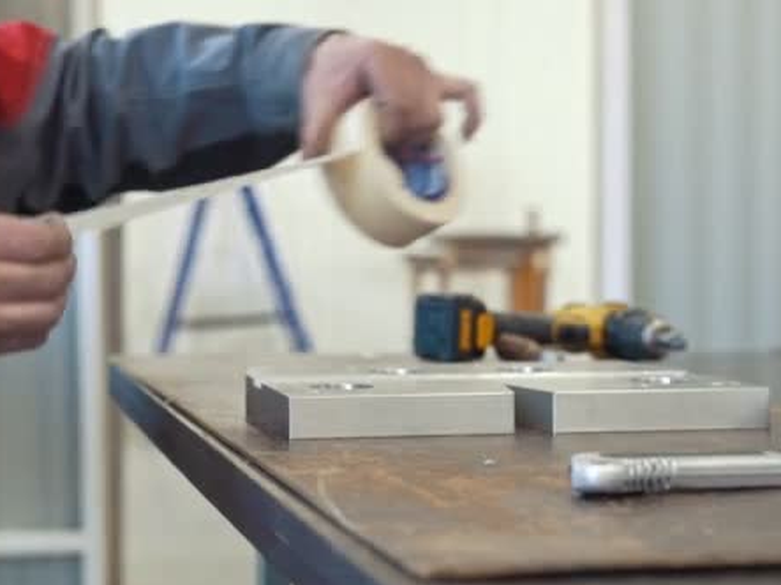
Prompt: distance from camera to the surface at (x=436, y=416)? Use meters. Roughly is fine.
Response: 1.06

Prompt: Depth reading at the machined metal part at pixel (x=492, y=399)? Use meters. Roughly is fine.
Response: 1.07

Prompt: how far away is the yellow and black drill at pixel (x=556, y=330) from the camera in this shot
Use meters. Roughly is fine.
Response: 1.45

Prompt: How far do you reckon the yellow and black drill at pixel (x=556, y=330) is from the machined metal part at pixel (x=492, y=399)? Use meters. Roughly is fine.
Response: 0.39

Prompt: Can you tell me which is farther away, the surface at (x=150, y=157) or the surface at (x=580, y=418)?
Response: surface at (x=150, y=157)

Prompt: Can you tell how far the adhesive tape roll at pixel (x=386, y=184) is from the camera? Use meters. Roughly is fine.
Response: 1.20

